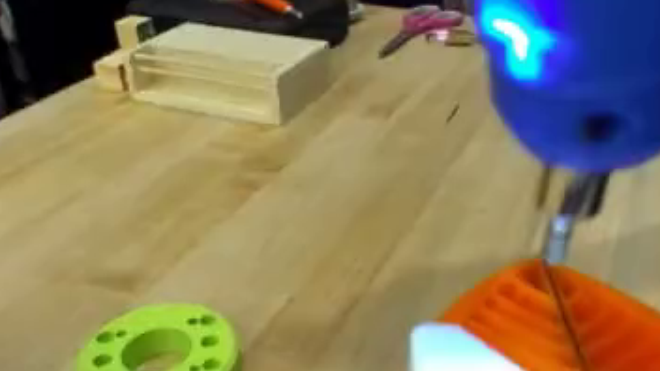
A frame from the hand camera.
the pale wooden tray at column 214, row 68 range from camera	707 mm
camera range to point column 207, row 40	756 mm
point column 8, row 154 depth (from camera)	652 mm
point column 85, row 128 depth value	696 mm
line length point column 207, row 40 to the pale wooden tray at column 214, row 68	64 mm
